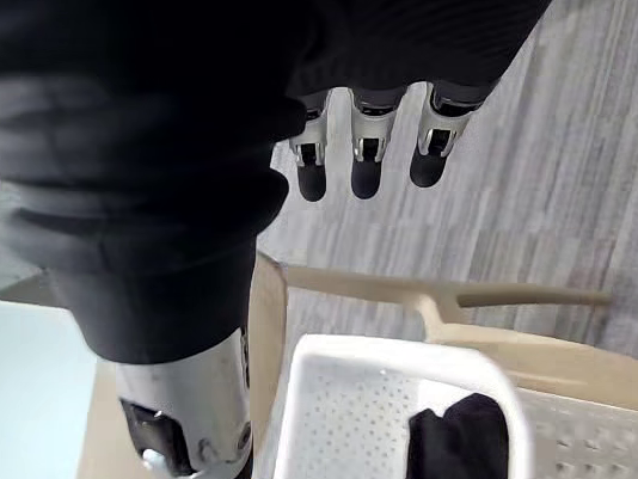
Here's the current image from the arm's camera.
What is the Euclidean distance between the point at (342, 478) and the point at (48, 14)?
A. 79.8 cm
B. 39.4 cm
B.
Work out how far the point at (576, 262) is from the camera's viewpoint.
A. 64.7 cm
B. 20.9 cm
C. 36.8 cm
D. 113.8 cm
A.
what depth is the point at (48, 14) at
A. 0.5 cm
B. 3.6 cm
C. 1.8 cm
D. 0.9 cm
B.
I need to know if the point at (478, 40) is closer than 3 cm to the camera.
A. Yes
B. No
B.
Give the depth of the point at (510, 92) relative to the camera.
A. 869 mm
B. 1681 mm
A.
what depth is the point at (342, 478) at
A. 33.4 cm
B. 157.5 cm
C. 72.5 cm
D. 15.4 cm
A.
